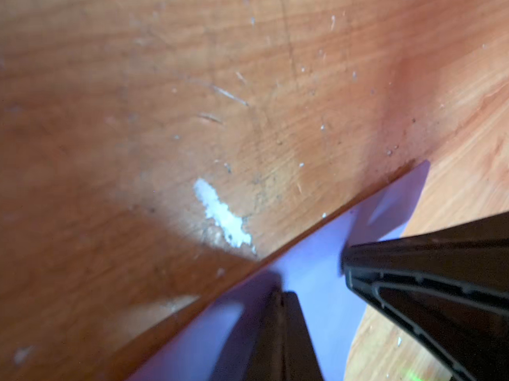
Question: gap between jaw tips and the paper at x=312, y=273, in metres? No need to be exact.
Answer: 0.02 metres.

